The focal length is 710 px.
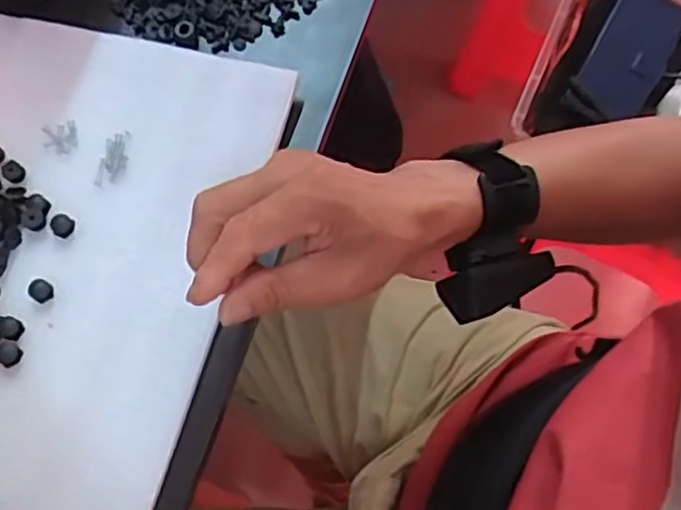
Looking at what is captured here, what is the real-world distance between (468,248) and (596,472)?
0.14 metres

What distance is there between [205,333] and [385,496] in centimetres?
19.1

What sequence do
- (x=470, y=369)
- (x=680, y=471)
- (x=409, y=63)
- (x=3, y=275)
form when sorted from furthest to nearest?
(x=409, y=63) → (x=470, y=369) → (x=3, y=275) → (x=680, y=471)

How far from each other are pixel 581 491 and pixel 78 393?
277 millimetres

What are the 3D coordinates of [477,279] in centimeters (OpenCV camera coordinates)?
(7.7, 1.4, 40.4)

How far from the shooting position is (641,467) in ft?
1.10

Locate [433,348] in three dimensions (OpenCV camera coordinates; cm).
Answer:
(7.3, 7.4, 56.6)

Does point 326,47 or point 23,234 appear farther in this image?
point 326,47

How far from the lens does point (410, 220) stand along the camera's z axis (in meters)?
0.37

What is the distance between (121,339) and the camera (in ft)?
1.37

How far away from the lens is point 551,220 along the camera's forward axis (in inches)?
17.98

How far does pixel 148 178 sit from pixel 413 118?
103.6 cm

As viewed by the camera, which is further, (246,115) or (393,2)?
(393,2)

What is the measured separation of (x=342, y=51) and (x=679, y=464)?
336 millimetres

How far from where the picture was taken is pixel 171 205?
447 mm

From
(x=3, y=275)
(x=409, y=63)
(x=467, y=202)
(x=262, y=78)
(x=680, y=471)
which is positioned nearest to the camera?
(x=680, y=471)

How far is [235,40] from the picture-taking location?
0.51m

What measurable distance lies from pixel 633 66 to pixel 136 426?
64.9cm

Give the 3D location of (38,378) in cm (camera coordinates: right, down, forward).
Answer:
(-17.7, 7.2, 41.1)

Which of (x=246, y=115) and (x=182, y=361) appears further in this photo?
(x=246, y=115)

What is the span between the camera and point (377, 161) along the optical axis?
1.05 m

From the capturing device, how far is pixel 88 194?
17.80 inches

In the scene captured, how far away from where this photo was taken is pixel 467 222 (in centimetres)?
39.1
